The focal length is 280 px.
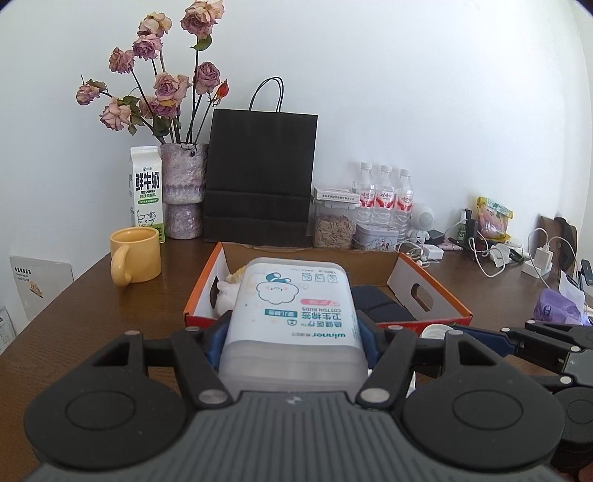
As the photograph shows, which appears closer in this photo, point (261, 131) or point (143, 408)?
point (143, 408)

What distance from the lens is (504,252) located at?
67.7 cm

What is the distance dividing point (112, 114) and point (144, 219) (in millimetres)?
255

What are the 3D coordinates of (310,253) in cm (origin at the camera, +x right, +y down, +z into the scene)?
(2.5, 0.9, 47.3)

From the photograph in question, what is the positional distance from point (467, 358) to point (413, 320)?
0.958 feet

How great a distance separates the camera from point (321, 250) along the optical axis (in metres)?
0.474

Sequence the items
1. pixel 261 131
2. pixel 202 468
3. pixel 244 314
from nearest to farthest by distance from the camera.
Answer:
pixel 202 468
pixel 244 314
pixel 261 131

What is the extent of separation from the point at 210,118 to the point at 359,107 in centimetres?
41.4

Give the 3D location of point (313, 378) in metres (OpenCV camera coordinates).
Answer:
(0.007, 0.049, 0.095)

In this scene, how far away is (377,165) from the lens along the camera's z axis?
75.5 centimetres

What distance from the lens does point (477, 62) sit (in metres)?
0.658

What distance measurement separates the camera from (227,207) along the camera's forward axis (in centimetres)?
64.9

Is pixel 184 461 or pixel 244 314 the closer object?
pixel 184 461

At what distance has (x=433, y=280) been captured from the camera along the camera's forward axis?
0.379 m

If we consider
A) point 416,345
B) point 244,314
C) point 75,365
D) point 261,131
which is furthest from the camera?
point 261,131

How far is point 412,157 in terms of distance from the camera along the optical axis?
0.758m

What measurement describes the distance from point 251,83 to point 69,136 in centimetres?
62.6

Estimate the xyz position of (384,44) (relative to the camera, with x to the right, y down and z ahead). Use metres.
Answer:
(0.271, -0.613, 0.636)

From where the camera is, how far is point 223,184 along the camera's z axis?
24.90 inches

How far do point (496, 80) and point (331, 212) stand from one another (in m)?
0.849

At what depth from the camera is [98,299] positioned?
0.356 meters

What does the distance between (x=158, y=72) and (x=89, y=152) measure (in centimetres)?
32.8
